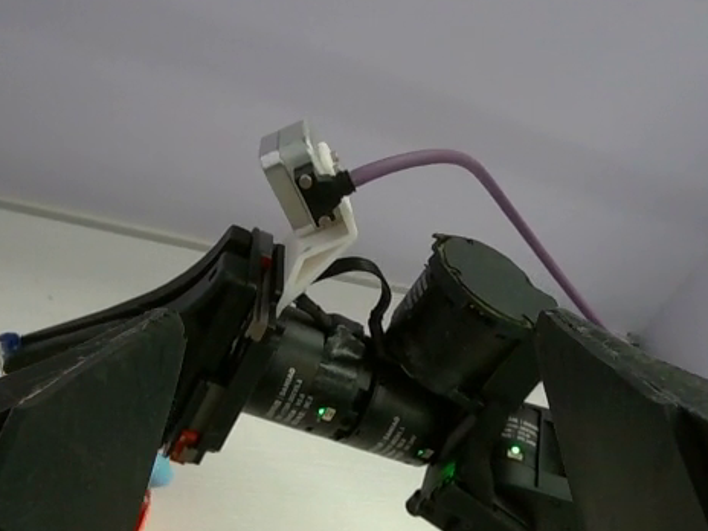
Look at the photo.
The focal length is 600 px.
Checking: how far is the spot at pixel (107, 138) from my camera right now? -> 726 mm
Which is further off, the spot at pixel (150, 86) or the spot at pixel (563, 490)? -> The spot at pixel (150, 86)
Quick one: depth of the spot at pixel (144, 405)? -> 130 mm
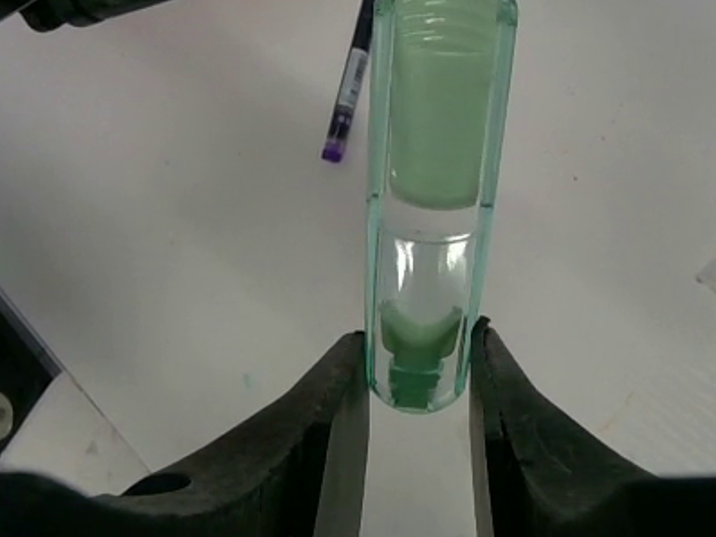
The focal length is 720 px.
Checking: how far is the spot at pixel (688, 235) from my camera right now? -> 276 mm
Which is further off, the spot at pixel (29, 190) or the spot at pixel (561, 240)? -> The spot at pixel (29, 190)
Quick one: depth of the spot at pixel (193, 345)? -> 393 mm
